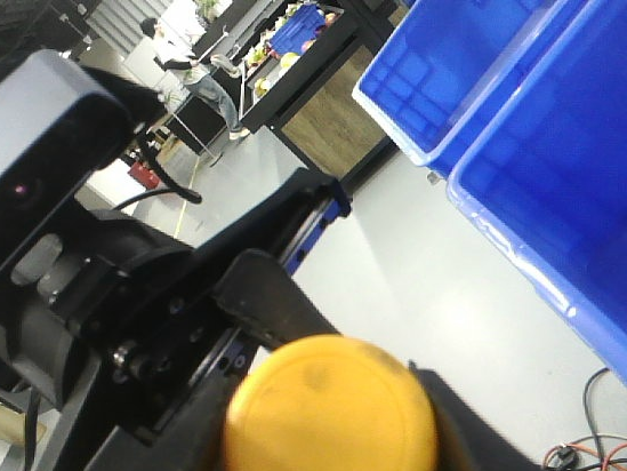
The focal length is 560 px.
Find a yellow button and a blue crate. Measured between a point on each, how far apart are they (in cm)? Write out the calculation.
Yellow button: pixel (330, 442), depth ≈ 9.4 cm
Blue crate: pixel (569, 180), depth ≈ 48.8 cm
Difference across the image ≈ 24.0 cm
Depth difference = 48.8 - 9.4 = 39.4 cm
Straight-line distance = √(difference across the image² + depth difference²) = √(24.0² + 39.4²) = 46.1 cm
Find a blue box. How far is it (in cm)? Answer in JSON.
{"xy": [457, 56], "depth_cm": 89.5}
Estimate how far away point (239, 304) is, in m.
0.169
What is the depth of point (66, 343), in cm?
16.7
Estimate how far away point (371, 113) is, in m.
0.756
